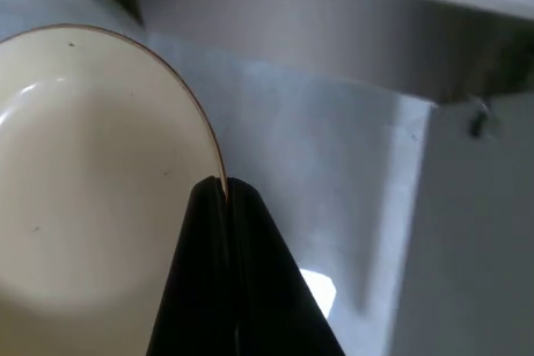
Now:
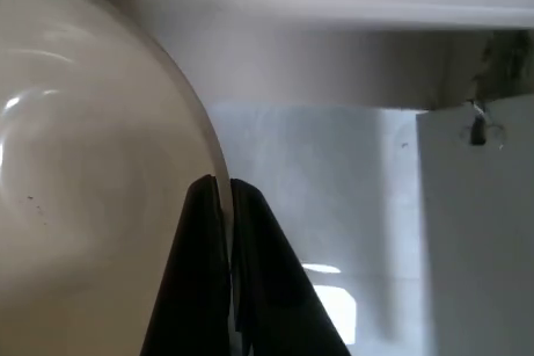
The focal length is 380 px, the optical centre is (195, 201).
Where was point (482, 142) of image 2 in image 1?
[478, 133]
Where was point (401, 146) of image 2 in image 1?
[409, 136]
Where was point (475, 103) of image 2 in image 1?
[481, 98]
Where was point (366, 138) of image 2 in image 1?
[379, 124]
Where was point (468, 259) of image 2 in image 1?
[444, 238]
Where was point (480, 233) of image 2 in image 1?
[459, 215]
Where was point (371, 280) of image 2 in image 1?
[355, 256]
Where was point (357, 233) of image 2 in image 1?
[352, 211]
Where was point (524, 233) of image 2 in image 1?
[494, 215]
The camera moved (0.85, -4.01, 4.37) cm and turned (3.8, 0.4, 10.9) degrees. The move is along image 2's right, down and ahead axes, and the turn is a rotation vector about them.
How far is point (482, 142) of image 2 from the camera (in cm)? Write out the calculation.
In image 1: (478, 133)
Lens distortion: small
Without the rotation = (478, 133) rotated by (-3.8, -0.4, -10.9) degrees = (455, 108)
Parallax in y = 108 - 142 = -34 px
Pixels from centre = 108 - 201 = -93 px
Depth = (focal length · move down - pixels from centre · move ahead) / parallax = (380 · (-4.01) - (-93) · 4.37) / (-34) = (-1523.8 - (-406.41)) / (-34) = -1117.39 / (-34) = 32.9 cm
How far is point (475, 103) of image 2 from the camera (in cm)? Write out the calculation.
In image 1: (481, 98)
Lens distortion: small
Without the rotation = (481, 98) rotated by (-3.8, -0.4, -10.9) degrees = (450, 75)
Parallax in y = 75 - 103 = -28 px
Pixels from centre = 75 - 201 = -126 px
Depth = (focal length · move down - pixels from centre · move ahead) / parallax = (380 · (-4.01) - (-126) · 4.37) / (-28) = (-1523.8 - (-550.62)) / (-28) = -973.18 / (-28) = 34.8 cm
